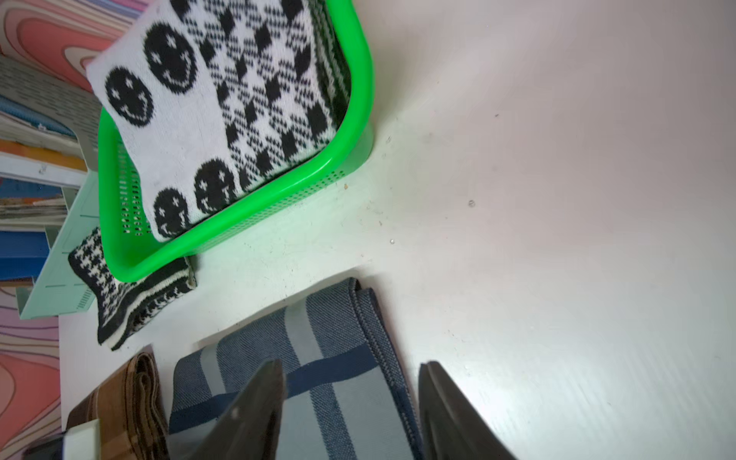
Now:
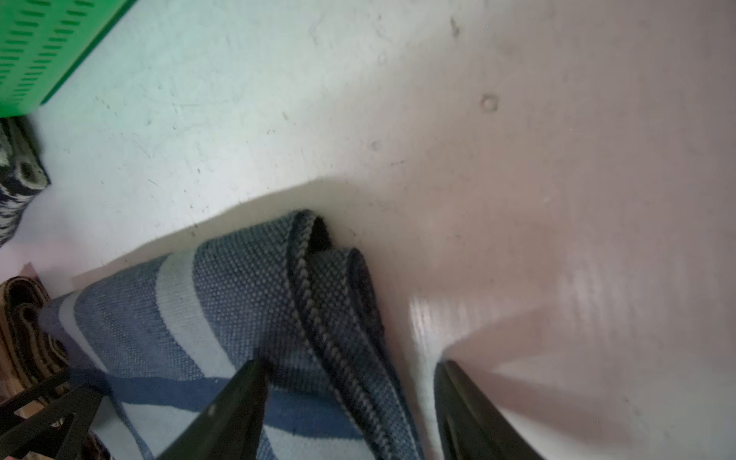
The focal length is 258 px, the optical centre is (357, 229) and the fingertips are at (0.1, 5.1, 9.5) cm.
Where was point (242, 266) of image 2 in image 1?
[330, 296]
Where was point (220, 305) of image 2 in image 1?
[320, 314]
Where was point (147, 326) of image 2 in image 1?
[275, 340]
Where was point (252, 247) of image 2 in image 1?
[334, 289]
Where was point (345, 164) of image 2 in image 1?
[372, 255]
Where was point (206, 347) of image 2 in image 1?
[306, 344]
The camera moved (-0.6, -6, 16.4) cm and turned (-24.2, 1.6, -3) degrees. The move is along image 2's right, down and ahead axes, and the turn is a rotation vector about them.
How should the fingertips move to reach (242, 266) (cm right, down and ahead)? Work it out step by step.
Match in image 1: (330, 296)
Lens distortion: small, but non-square pixels can throw off triangulation
Estimated depth ~ 9.1 cm
Right of the camera = (x - centre x) * depth / focal length = (242 - 357) * 9.1 / 258 = -4.1 cm
Down from the camera = (y - centre y) * depth / focal length = (266 - 229) * 9.1 / 258 = 1.3 cm
Offset = (right, down, depth) - fingertips = (-4.1, 1.3, 9.1) - (0.1, 5.1, 9.5) = (-4.2, -3.8, -0.4) cm
Between the fingers? no
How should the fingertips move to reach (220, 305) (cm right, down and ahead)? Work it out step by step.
Match in image 1: (320, 314)
Lens distortion: small, but non-square pixels can throw off triangulation
Estimated depth ~ 9.8 cm
Right of the camera ~ -5.2 cm
Down from the camera ~ 2.7 cm
Offset = (right, down, depth) - fingertips = (-5.2, 2.7, 9.8) - (0.1, 5.1, 9.5) = (-5.3, -2.4, 0.3) cm
Between the fingers? no
